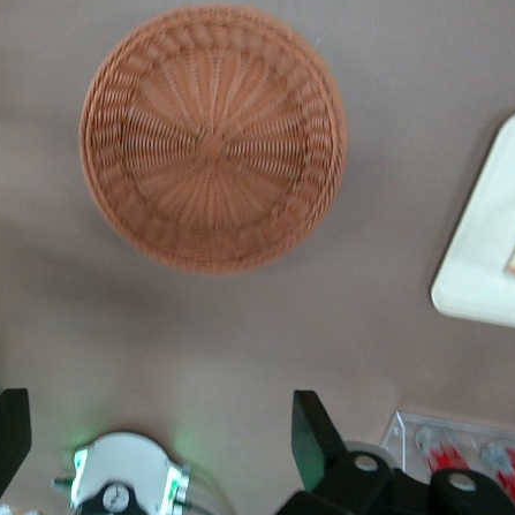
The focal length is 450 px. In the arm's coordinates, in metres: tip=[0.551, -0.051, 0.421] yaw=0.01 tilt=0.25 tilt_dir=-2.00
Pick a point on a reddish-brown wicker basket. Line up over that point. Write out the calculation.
Reddish-brown wicker basket: at (213, 123)
Going straight down, the gripper lands at: (220, 169)
Error right in the image ~ -0.008 m
Error up in the image ~ 0.053 m
Image right, in the arm's axes = (cos(yaw), sin(yaw)) = (cos(0.01), sin(0.01)) = (1.000, 0.010)
Image up, in the arm's axes = (-sin(yaw), cos(yaw)) = (-0.010, 1.000)
Move = error right * image right + error up * image up = -0.008 * (1.000, 0.010) + 0.053 * (-0.010, 1.000) = (-0.009, 0.053) m
Target = tip + move = (0.551, -0.051) + (-0.009, 0.053) = (0.542, 0.002) m
Length of the move = sqrt((-0.009)**2 + 0.053**2) = 0.054 m
Already lined up (within 0.02 m)? 0.054 >= 0.02, so no
